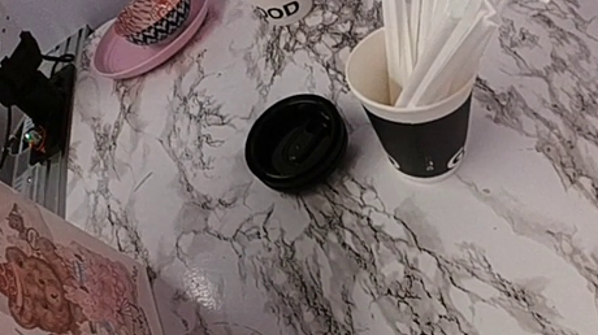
The cup sits, compared with the black lid, to the right in the photo.
For the cup to get to the pink plate at pixel column 120, row 60, it must be dragged across the image to the left.
The cup is the target; the vertical direction the pink plate at pixel column 120, row 60 needs to travel in the image is down.
the cup is the destination; in depth from the camera, the pink plate at pixel column 120, row 60 goes closer
The answer for where the black lid is vertically in the image relative to the pink plate at pixel column 120, row 60 is down.
